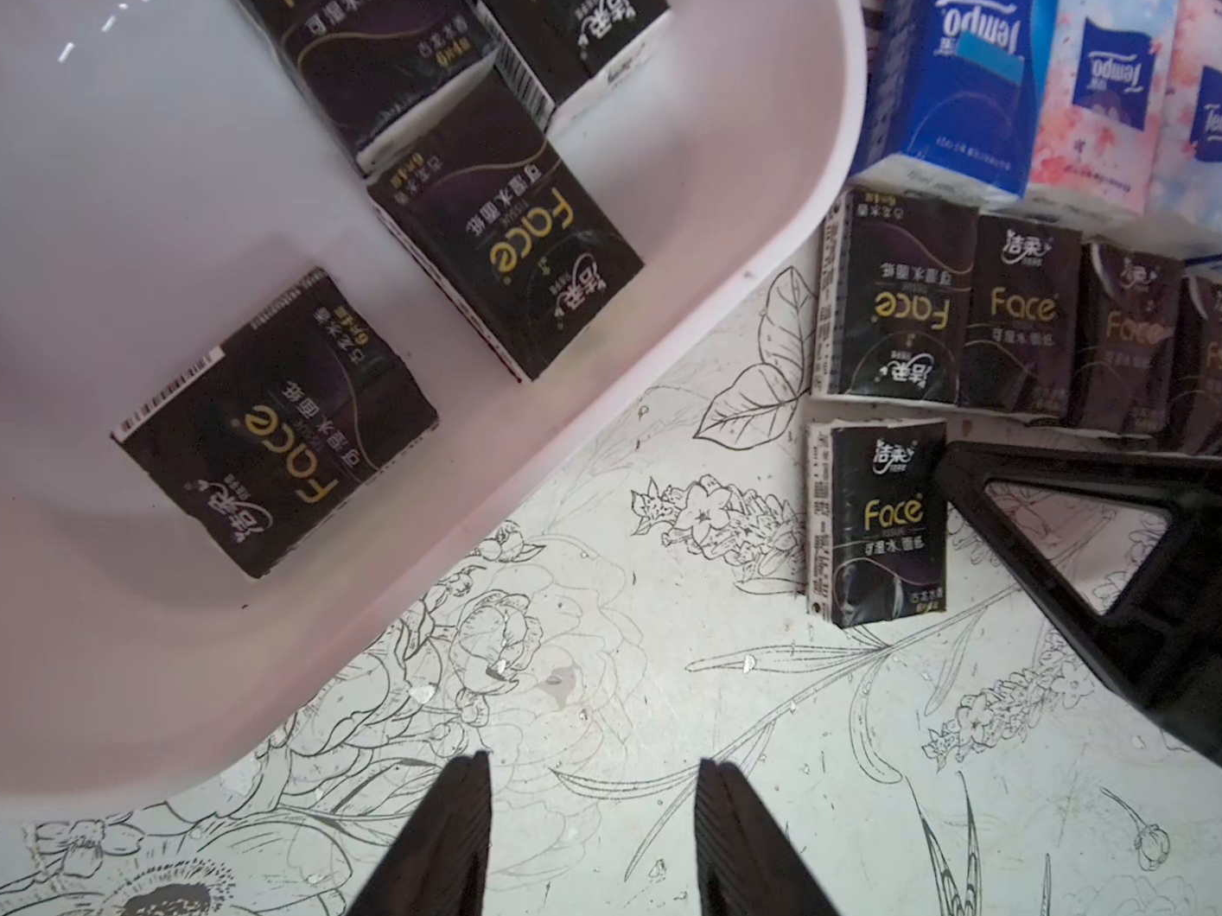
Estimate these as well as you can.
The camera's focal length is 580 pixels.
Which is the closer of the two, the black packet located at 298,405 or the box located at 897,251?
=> black packet
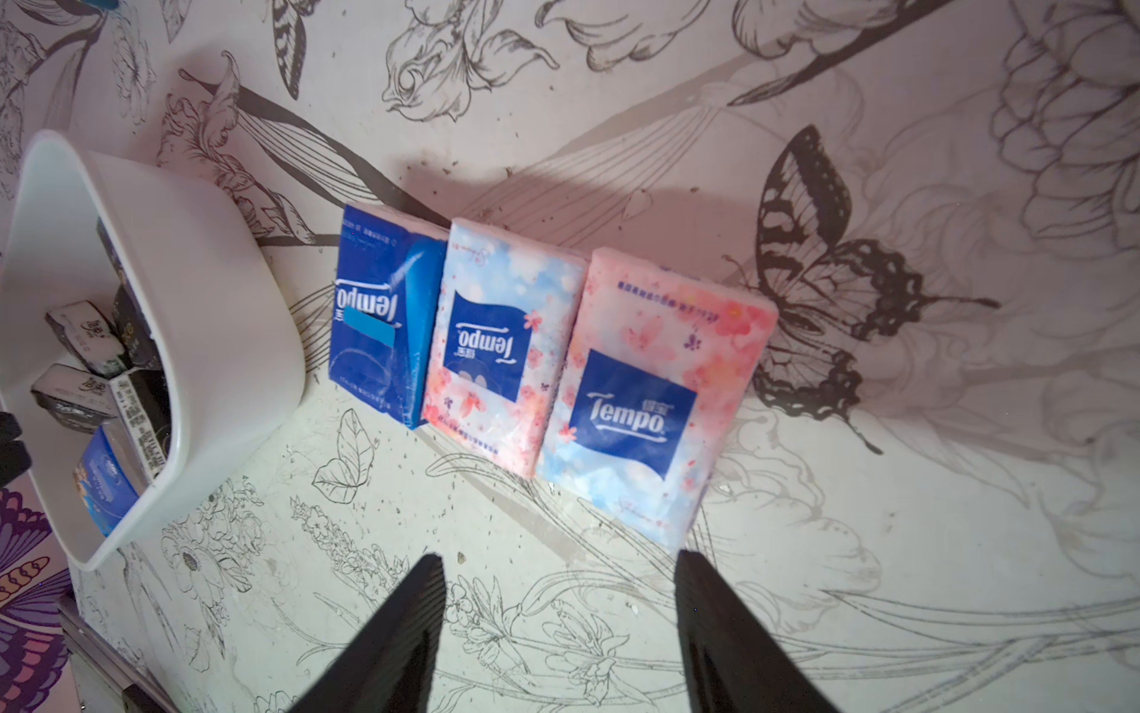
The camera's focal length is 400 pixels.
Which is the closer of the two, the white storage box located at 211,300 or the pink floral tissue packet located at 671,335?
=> pink floral tissue packet
